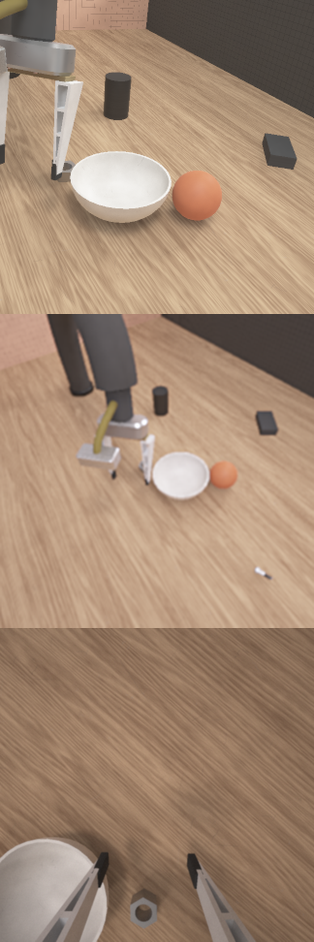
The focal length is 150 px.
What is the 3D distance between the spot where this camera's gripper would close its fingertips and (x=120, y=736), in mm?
157

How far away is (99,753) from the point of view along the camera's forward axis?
201 mm

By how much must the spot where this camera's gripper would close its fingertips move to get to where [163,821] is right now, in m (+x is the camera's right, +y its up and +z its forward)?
(0.018, 0.022, 0.056)

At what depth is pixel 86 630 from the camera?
20.6cm

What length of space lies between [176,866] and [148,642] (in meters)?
0.308

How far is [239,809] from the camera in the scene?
0.657 feet

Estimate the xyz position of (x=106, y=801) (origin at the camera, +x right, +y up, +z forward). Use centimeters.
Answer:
(-7.0, -2.3, 19.9)

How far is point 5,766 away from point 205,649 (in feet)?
1.063

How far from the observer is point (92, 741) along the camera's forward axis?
201 mm

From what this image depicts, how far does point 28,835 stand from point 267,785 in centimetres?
33.1

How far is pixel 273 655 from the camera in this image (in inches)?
8.18

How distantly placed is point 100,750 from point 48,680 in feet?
0.418

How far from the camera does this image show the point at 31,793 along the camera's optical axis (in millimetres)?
198

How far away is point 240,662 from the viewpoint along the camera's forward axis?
20.7 centimetres

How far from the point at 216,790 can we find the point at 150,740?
0.367ft

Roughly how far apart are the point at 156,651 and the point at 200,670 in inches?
2.66

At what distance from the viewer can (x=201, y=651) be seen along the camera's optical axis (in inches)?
8.15

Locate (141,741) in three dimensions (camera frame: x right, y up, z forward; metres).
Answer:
(-0.022, 0.059, 0.202)

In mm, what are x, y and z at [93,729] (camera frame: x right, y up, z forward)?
(-90, 76, 202)

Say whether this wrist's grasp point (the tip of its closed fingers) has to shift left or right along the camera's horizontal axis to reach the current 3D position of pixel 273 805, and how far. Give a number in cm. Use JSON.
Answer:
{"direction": "right", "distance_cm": 16.0}

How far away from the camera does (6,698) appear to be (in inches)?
7.96
